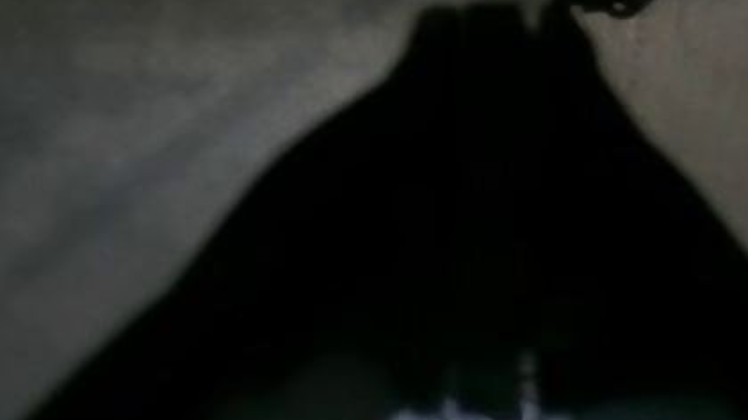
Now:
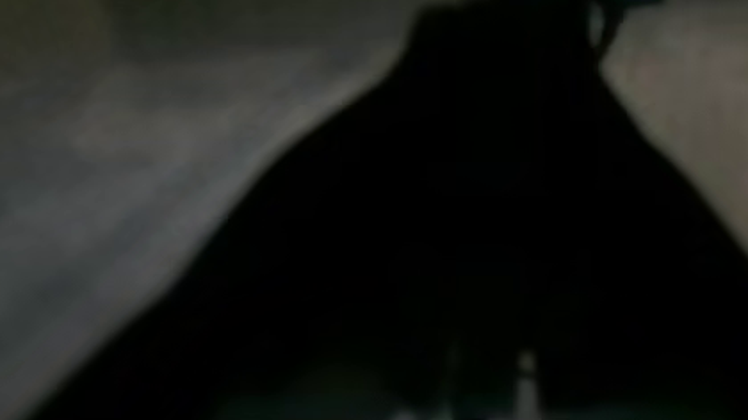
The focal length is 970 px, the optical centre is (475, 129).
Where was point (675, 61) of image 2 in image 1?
[731, 3]
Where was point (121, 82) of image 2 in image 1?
[168, 8]
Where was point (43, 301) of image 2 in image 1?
[84, 224]
